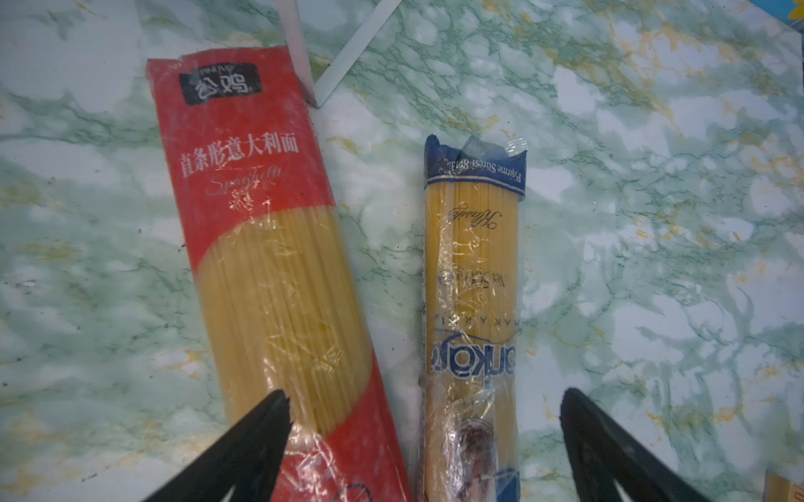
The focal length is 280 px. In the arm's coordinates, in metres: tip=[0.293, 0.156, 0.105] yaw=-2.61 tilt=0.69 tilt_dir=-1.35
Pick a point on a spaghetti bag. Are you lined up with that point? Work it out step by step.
Spaghetti bag: at (280, 307)
Spot straight below the gripper: (385, 354)
Gap right in the picture ≈ -0.058 m
Gap up in the picture ≈ 0.030 m
Picture right, in the arm's axes = (cos(yaw), sin(yaw)) = (cos(-2.61), sin(-2.61)) = (-0.862, -0.507)
Picture up, in the arm's axes = (-sin(yaw), cos(yaw)) = (0.507, -0.862)
Move = gap right × picture right + gap up × picture up = -0.058 × (-0.862, -0.507) + 0.030 × (0.507, -0.862) = (0.065, 0.004) m
Goal = tip + move = (0.293, 0.156) + (0.065, 0.004) = (0.358, 0.160) m
Distance to move = √(0.065² + 0.004²) = 0.065 m
Lined up (within 0.02 m)? 0.065 ≥ 0.02, so no
